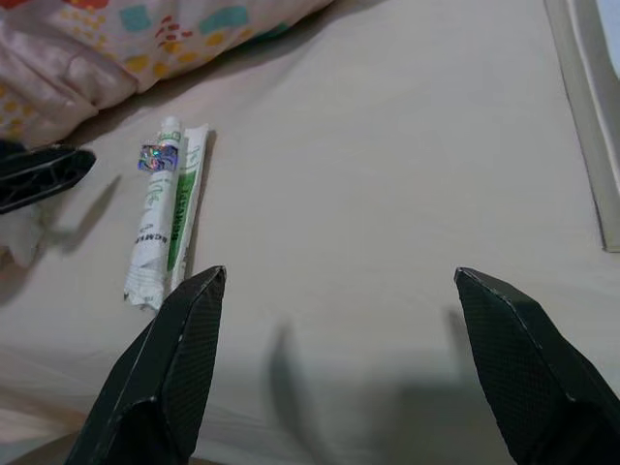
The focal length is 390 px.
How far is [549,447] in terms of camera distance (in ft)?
0.229

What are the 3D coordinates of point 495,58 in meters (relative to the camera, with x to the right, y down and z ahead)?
(0.116, -0.104, 0.243)

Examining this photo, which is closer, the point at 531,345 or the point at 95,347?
the point at 531,345

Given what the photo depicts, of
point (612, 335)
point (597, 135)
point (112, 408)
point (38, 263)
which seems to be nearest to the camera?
point (112, 408)

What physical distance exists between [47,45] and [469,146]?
29.0 centimetres

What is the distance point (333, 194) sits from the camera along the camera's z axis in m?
0.220

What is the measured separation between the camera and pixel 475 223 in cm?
18.3

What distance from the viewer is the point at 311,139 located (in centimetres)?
25.2

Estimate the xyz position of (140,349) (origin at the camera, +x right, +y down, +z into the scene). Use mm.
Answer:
(-32, 23, 74)

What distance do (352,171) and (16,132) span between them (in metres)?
0.260

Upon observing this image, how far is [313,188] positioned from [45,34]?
0.221m

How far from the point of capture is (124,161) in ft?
0.978

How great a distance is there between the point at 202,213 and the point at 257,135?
0.069 metres

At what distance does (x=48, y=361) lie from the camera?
23.6cm

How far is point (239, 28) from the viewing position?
0.991 feet

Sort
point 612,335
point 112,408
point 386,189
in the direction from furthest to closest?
point 386,189
point 612,335
point 112,408

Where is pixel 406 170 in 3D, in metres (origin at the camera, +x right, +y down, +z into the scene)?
(0.053, -0.031, 0.214)

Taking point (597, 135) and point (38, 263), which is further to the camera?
point (38, 263)

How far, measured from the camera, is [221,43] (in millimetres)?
309

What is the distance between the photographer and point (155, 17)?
278 mm

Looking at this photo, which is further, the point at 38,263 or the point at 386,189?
the point at 38,263

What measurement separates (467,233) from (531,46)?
0.142 meters

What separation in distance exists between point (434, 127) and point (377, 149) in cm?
3.5
